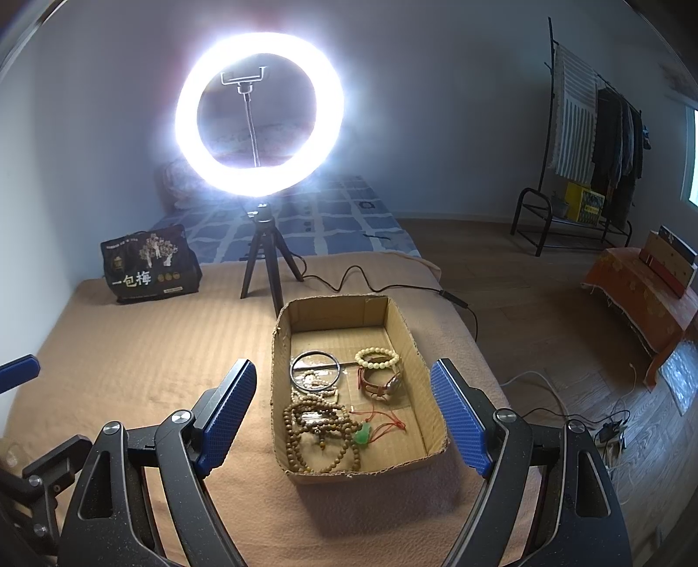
How much distance separates the camera from the small tripod @ (272, 259)? I need it in millimeters. No need to be exact. Format: JSON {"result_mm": 439}
In this photo, does the black printed bag @ (150, 265) lie less than 730 mm from the point the shot was taken from? Format: JSON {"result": true}
What's the distance from my viewpoint to pixel (259, 297)? I need it in millimeters. No need to be exact. Format: JSON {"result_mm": 518}
Can you tell how far the shallow cardboard box @ (405, 344) is from the camera? I need it in millimeters. No need to be exact. Format: JSON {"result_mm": 355}
Is pixel (373, 415) or is pixel (189, 174) the farther one from the camera? Format: JSON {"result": "pixel (189, 174)"}
What's the z-distance of the tan blanket @ (144, 349) from the camera? I need it in millimeters. No need to be exact. Format: JSON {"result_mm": 383}
Tell me which of pixel (250, 231) and the red-strapped watch @ (384, 383) sits nearer to the lens. Format: JSON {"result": "red-strapped watch @ (384, 383)"}
Which is closer: pixel (315, 508), pixel (365, 198)? Format: JSON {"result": "pixel (315, 508)"}
